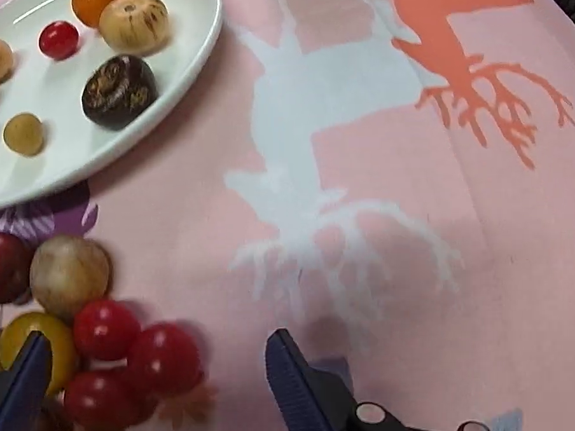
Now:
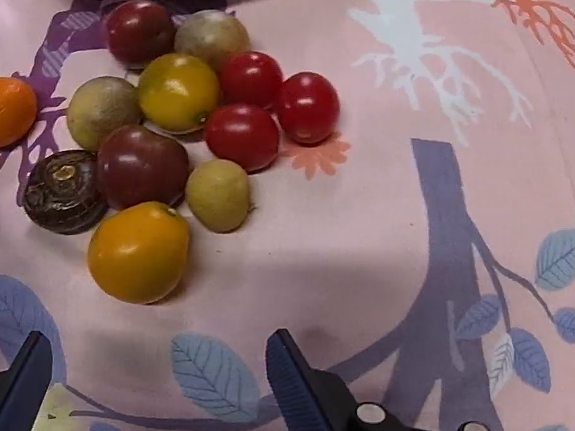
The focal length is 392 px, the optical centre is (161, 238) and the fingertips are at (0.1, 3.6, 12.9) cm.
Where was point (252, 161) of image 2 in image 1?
[113, 428]
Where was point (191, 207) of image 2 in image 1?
out of view
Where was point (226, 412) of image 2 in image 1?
out of view
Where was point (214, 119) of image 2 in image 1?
[69, 392]
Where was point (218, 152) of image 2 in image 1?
[81, 421]
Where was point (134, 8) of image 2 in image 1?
out of view
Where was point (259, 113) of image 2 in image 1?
[109, 387]
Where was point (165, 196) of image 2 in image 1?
out of view
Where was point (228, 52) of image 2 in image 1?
[78, 302]
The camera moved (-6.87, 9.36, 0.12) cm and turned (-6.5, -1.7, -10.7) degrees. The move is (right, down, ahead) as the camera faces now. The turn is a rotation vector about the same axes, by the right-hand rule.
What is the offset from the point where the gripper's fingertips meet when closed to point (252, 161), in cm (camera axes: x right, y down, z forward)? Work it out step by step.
In image 1: (113, 428)
Lens distortion: too large to triangulate
Depth ≈ 16.3 cm
Right of the camera ≈ 3.9 cm
Down from the camera ≈ -3.3 cm
Offset = (right, down, depth) − fingertips = (3.9, -3.3, 16.3) − (0.1, 3.6, 12.9) = (3.8, -6.9, 3.4) cm
If I closed now, would that point be between the fingertips? no
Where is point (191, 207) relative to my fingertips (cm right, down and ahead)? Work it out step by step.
In image 1: out of view, so can't triangulate
Depth ≈ 16.0 cm
Right of the camera = (x − centre x) × depth ÷ focal length = (191 − 161) × 16.0 ÷ 392 = 1.2 cm
Down from the camera = (y − centre y) × depth ÷ focal length = (207 − 238) × 16.0 ÷ 392 = -1.3 cm
Offset = (right, down, depth) − fingertips = (1.2, -1.3, 16.0) − (0.1, 3.6, 12.9) = (1.1, -4.9, 3.1) cm
If I closed now, would that point be between the fingertips? no
